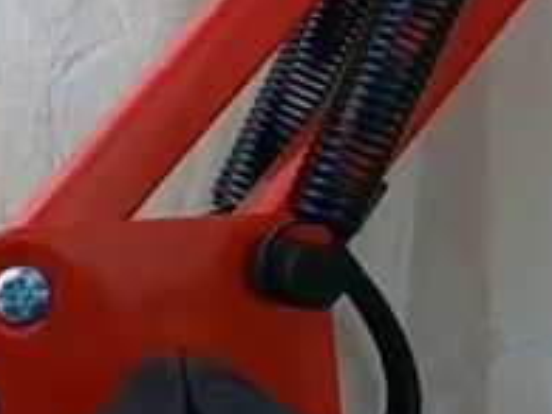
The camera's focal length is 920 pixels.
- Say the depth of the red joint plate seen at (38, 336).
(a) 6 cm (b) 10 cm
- b
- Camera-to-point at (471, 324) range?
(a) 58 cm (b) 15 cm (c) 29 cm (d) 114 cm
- b
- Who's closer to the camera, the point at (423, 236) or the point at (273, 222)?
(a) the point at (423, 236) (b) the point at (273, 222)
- b
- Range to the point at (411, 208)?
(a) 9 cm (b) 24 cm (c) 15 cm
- c
